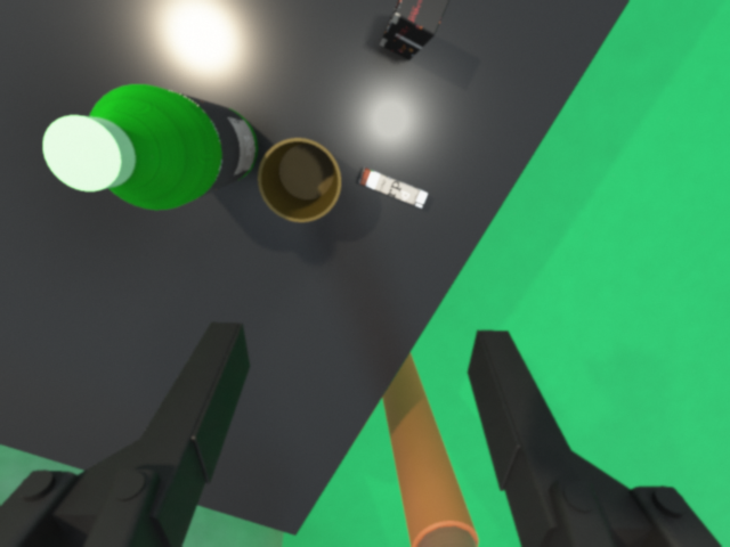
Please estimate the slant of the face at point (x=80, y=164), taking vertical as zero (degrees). 90
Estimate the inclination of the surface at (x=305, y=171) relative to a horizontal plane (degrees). 0
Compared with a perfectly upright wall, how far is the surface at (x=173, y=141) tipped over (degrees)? 26
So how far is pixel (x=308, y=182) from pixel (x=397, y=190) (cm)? 8.5
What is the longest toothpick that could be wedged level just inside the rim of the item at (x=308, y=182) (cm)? 5.7
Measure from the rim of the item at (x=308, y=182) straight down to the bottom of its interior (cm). 8.3
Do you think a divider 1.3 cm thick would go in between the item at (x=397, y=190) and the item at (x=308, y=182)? Yes.
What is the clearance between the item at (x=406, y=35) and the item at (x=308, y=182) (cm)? 9.7
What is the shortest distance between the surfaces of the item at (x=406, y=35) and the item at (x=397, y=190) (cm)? 10.0
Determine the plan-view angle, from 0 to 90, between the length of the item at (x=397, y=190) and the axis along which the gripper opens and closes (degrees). 20
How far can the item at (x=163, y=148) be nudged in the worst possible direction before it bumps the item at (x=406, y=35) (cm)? 13.5
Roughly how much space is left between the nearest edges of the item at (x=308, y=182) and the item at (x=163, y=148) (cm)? 1.7
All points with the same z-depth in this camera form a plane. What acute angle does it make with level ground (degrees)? 19
